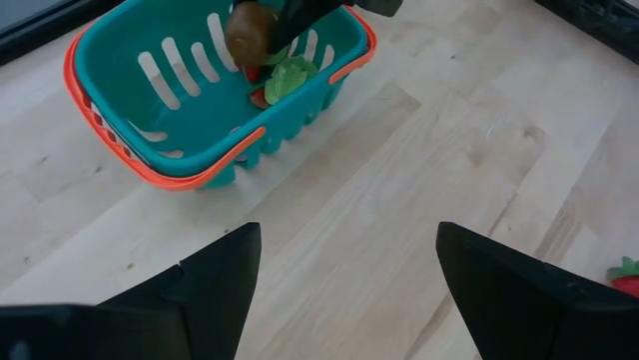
For 'the gripper does not have the small red toy strawberry at pixel (622, 275) on its ___ side' to be inaccurate in the camera view, which word goes in the blank, right or left?
A. right
B. left
A

If someone blew on the teal slotted plastic basket at pixel (150, 66) from the side facing the middle of the photo, which way would it drift in the image, right or left?
A. right
B. left
B

